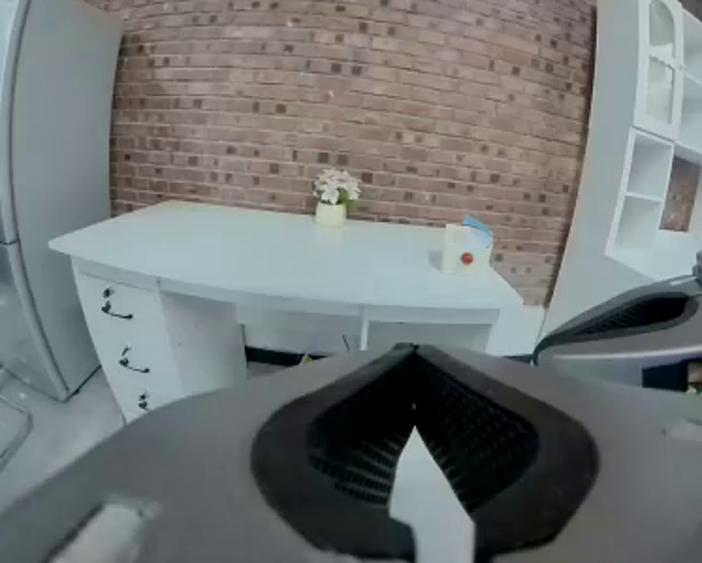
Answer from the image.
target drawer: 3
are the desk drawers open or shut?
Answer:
the desk drawers are shut.
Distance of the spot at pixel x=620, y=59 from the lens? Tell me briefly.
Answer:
548 mm.
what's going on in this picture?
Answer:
a gripper is in front of a white desk with a small potted plant and a small box-like item on it, against a brick-patterned wall.
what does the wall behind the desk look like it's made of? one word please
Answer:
brick
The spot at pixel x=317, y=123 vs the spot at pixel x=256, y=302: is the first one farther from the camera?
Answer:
Yes.
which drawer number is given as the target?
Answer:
the target is drawer 3.
